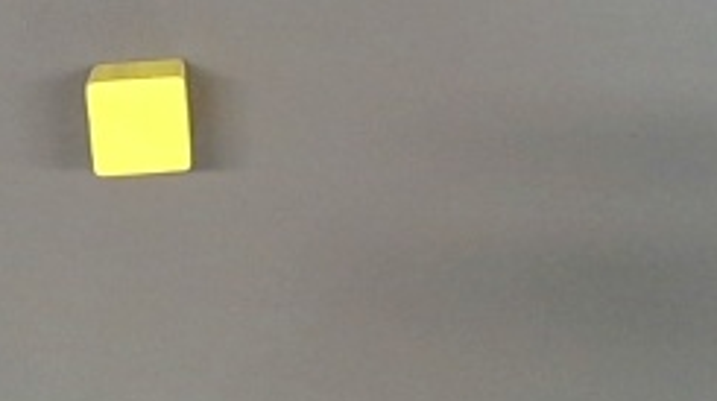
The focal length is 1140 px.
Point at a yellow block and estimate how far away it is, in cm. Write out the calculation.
Position in the image: (141, 124)
Endpoints: (86, 118), (194, 118)
Size in the image = 194 - 86 = 108 px
True size: about 5.4 cm
Distance from the camera = focal length * true size / size in the image = 1140 * 5.4 / 108 = 57.0 cm
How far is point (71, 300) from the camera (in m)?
0.643
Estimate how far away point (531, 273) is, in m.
0.640
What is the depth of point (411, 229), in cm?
63.5
